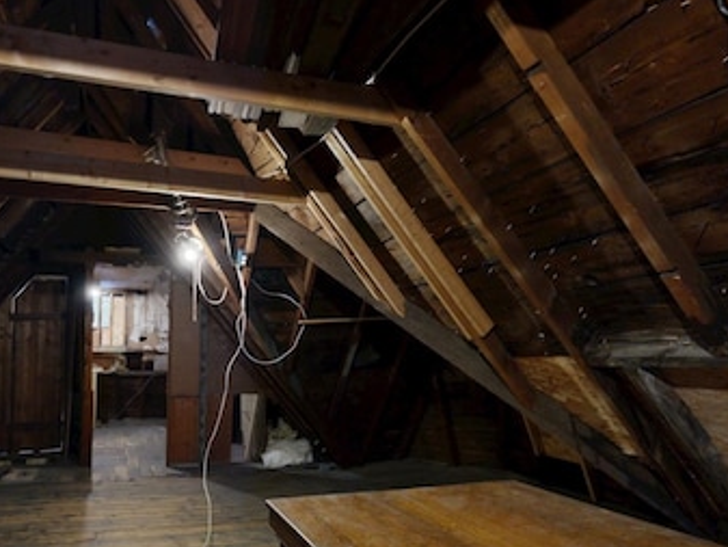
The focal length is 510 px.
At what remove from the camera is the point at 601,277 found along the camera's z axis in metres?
2.13

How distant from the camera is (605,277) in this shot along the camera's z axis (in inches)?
83.5

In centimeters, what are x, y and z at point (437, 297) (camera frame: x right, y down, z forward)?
(35, 14, 287)

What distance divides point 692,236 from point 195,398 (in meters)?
4.50

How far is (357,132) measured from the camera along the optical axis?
2.32m

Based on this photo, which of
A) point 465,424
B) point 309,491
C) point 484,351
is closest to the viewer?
point 484,351

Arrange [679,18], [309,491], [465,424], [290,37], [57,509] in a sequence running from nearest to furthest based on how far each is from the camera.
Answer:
1. [679,18]
2. [290,37]
3. [57,509]
4. [309,491]
5. [465,424]

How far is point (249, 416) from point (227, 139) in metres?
3.43

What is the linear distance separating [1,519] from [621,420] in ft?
13.1

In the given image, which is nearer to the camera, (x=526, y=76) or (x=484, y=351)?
(x=526, y=76)

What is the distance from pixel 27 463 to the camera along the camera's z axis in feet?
15.4

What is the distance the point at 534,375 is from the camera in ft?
9.56

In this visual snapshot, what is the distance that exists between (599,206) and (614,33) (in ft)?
1.82

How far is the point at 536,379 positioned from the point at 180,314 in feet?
11.6

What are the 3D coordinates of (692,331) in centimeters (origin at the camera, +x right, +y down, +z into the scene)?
(108, 22, 199)

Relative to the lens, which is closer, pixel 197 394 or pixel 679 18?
pixel 679 18

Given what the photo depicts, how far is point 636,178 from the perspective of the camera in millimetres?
1704

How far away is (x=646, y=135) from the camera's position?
5.35 ft

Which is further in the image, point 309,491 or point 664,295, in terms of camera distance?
point 309,491

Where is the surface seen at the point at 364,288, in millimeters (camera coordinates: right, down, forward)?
(-41, 114, 3401)

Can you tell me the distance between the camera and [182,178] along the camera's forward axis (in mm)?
2849

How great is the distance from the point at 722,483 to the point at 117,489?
13.5 ft

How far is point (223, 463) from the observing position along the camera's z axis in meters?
5.12
